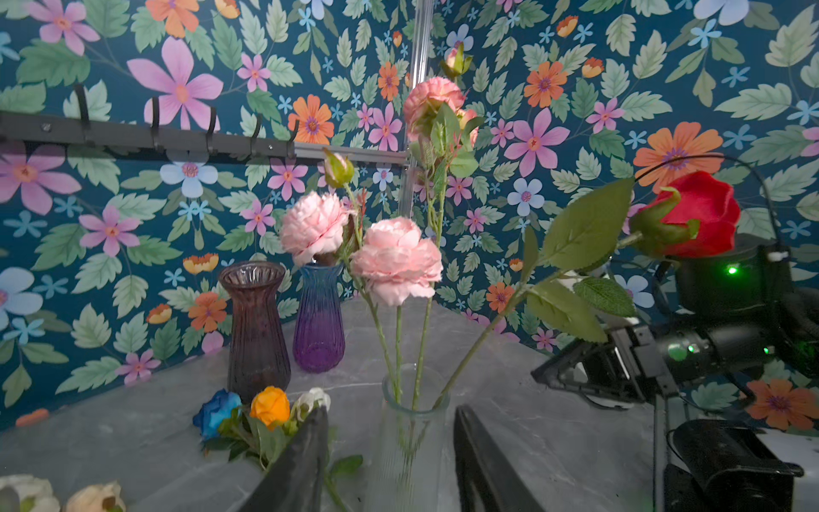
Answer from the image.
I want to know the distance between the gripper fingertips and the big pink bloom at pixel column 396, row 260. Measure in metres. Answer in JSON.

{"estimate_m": 0.13}

